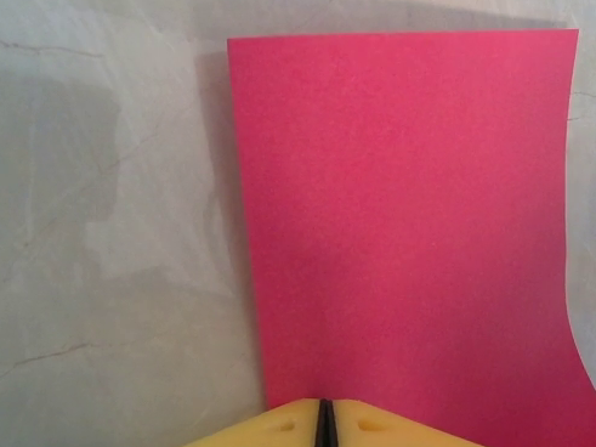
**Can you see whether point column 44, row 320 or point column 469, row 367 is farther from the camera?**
Point column 469, row 367.

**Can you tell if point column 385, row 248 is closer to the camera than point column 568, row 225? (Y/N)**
Y.

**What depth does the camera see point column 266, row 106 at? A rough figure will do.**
Around 8 centimeters.

